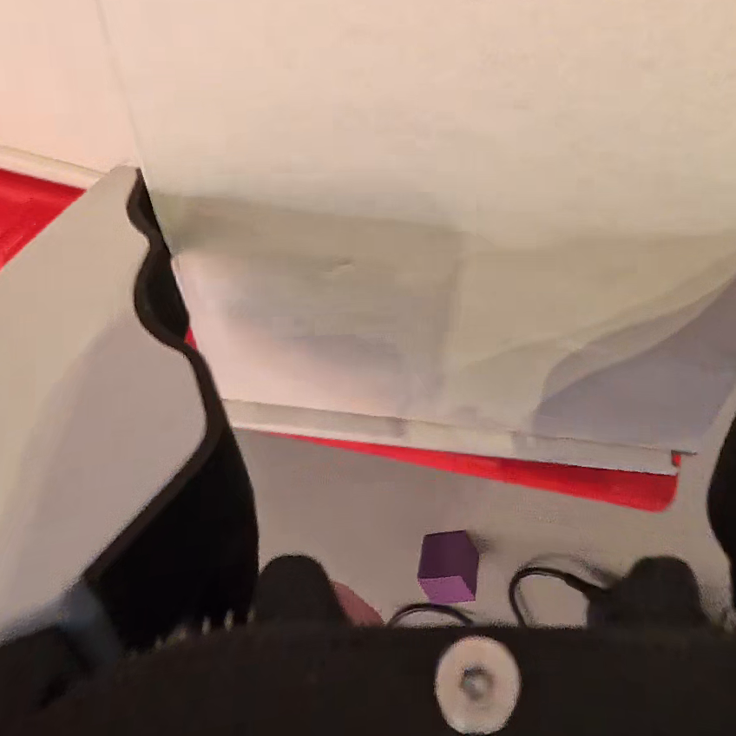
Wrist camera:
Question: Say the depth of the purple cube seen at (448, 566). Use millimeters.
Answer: Approximately 398 millimeters.

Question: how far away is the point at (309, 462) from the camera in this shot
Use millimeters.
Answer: Approximately 385 millimeters.

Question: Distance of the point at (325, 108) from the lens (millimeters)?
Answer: Approximately 92 millimeters.

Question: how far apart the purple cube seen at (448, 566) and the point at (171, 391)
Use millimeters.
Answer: Approximately 336 millimeters.

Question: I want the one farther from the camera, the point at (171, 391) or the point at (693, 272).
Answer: The point at (693, 272).

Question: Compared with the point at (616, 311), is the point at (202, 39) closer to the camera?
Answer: Yes.

